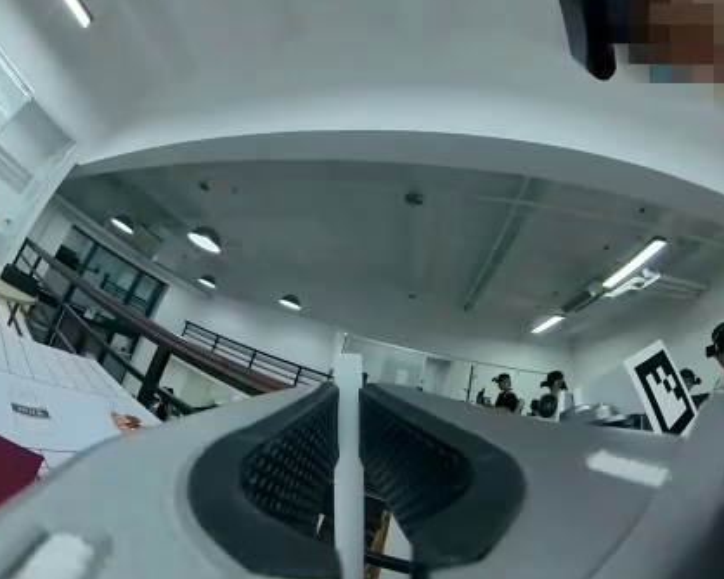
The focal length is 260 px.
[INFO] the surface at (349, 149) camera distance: 1.25 m.
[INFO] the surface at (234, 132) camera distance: 1.34 m.
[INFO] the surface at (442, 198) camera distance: 3.05 m.
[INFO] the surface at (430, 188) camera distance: 2.94 m.
